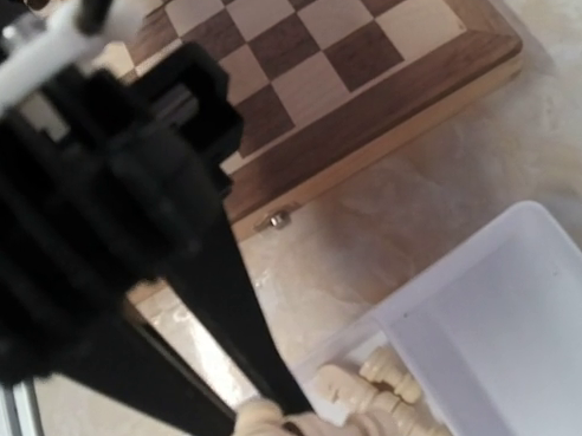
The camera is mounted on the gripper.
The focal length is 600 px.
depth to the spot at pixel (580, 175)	26.4 centimetres
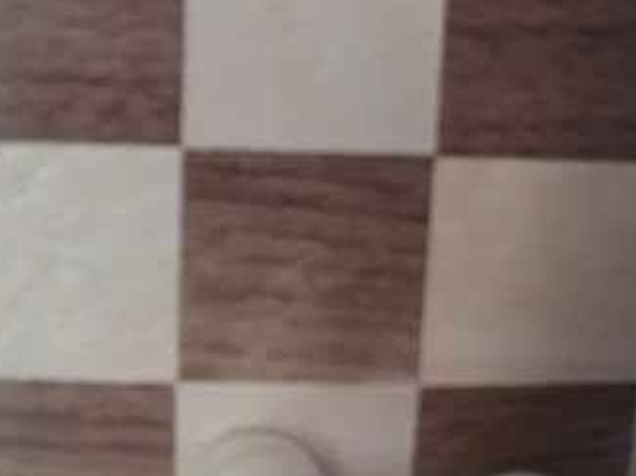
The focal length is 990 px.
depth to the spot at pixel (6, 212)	11.6 centimetres
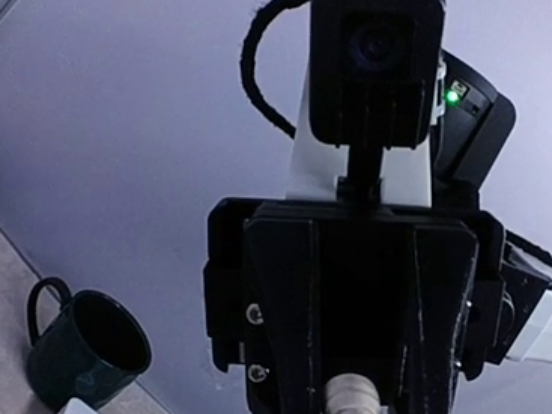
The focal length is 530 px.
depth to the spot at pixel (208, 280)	17.6 centimetres
